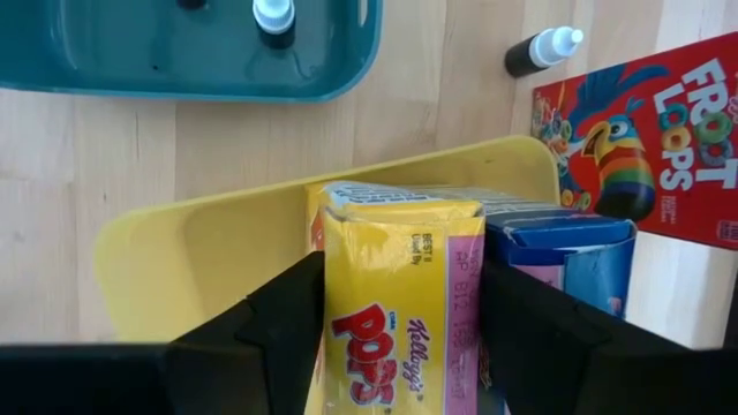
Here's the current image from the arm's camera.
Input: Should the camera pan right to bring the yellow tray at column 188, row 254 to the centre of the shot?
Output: No.
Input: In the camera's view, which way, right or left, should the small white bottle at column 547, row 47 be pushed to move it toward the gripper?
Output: Left.
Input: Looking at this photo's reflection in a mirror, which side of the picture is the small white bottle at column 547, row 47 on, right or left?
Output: Left.
